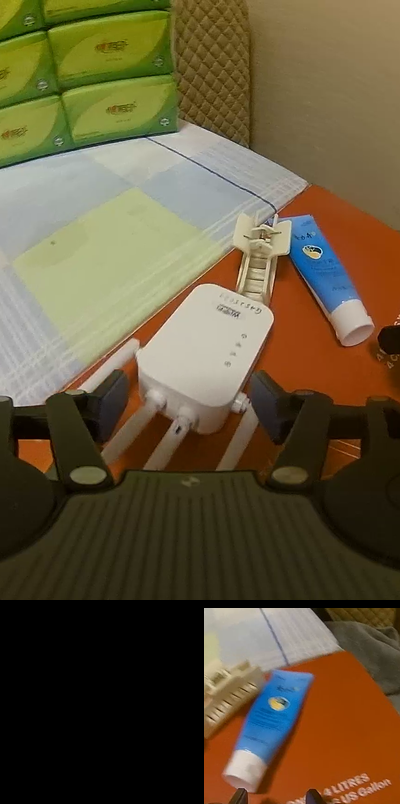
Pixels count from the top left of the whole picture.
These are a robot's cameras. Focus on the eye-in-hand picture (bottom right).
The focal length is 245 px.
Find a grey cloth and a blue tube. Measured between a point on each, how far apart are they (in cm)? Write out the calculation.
Grey cloth: pixel (385, 657), depth: about 50.8 cm
Blue tube: pixel (273, 719), depth: about 22.2 cm
Difference across the image: about 30.5 cm
Depth difference = 50.8 - 22.2 = 28.6 cm
Distance = sqrt(difference across the image^2 + depth difference^2) = sqrt(30.5^2 + 28.6^2) = 41.8 cm
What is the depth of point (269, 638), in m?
0.31
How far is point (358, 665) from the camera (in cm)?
26.1
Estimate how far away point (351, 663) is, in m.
0.27
